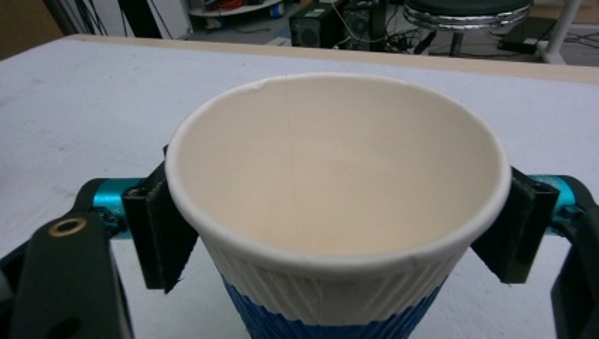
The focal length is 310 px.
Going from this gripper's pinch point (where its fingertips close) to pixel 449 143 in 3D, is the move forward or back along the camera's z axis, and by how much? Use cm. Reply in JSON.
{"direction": "back", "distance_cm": 2.1}

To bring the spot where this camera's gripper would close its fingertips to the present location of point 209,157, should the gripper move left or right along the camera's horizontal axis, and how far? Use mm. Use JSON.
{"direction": "left", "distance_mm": 35}

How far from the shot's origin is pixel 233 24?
2.737 meters

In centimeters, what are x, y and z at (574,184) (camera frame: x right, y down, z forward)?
(7.1, 0.4, 7.9)

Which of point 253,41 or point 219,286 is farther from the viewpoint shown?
point 253,41

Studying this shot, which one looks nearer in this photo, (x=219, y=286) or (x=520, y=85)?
(x=219, y=286)

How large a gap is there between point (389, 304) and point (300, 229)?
1.74 inches

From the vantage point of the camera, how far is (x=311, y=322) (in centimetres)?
6.5

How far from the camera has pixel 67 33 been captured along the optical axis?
1619 millimetres

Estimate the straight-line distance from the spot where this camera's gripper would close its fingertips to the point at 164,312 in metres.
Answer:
0.100

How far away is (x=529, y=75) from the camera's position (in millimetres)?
266

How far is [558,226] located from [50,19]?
213.8 cm

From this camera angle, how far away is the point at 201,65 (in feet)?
1.217

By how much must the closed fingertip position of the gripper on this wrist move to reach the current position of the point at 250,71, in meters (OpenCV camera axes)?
(-0.063, -0.114, 0.225)

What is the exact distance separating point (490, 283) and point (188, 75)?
0.344m

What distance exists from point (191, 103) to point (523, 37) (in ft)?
6.582

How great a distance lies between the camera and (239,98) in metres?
0.099

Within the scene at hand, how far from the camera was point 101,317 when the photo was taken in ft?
0.145

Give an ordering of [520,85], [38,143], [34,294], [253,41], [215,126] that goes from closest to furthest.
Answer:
[34,294], [215,126], [520,85], [38,143], [253,41]

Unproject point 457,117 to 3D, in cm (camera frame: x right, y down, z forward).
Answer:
(4.6, -1.5, 9.0)

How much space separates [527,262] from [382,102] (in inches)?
2.47

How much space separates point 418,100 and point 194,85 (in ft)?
0.931

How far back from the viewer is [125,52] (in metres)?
0.447

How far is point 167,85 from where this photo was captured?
339 mm

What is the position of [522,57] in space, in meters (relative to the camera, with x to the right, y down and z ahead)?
(1.180, -0.593, 1.616)

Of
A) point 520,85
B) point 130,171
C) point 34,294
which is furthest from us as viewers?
point 520,85
